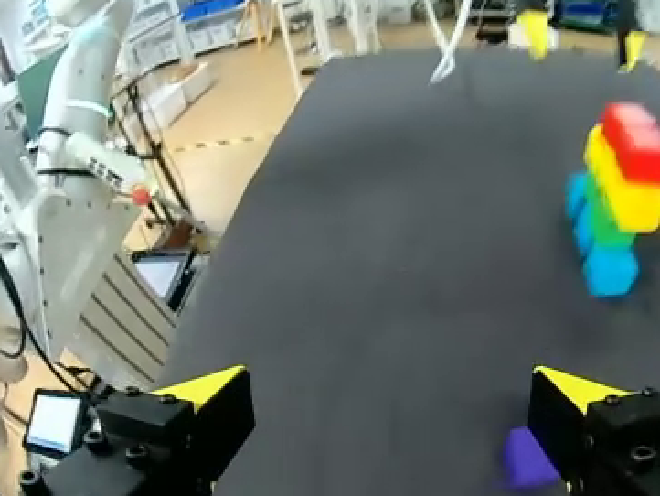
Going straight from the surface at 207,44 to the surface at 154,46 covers 32 in.
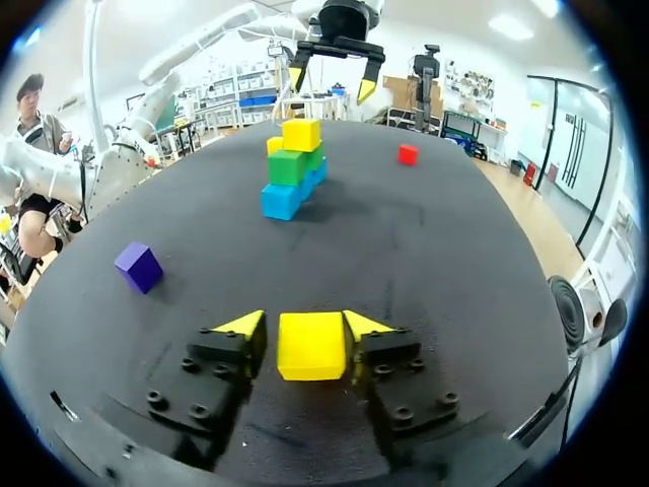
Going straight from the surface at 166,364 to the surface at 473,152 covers 179 in.
